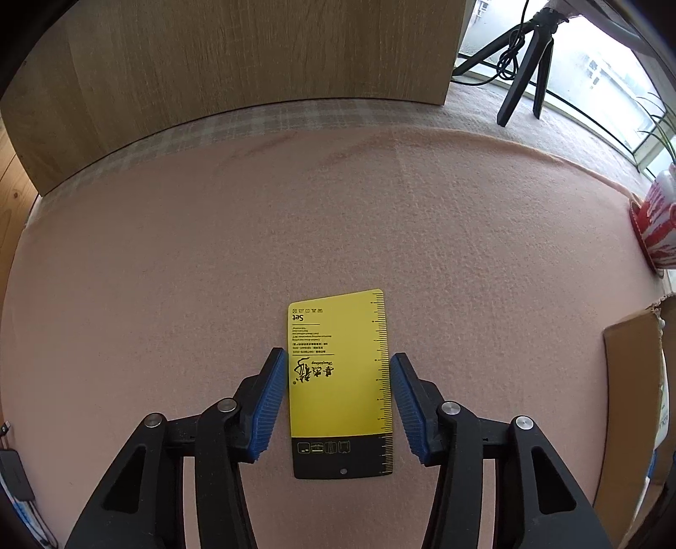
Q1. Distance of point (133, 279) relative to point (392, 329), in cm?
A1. 16

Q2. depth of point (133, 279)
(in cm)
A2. 13

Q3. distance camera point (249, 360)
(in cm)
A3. 12

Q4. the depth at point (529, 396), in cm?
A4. 12

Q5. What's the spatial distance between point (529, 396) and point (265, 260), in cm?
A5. 18

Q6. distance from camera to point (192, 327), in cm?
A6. 12

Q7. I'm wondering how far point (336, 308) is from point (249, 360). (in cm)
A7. 5

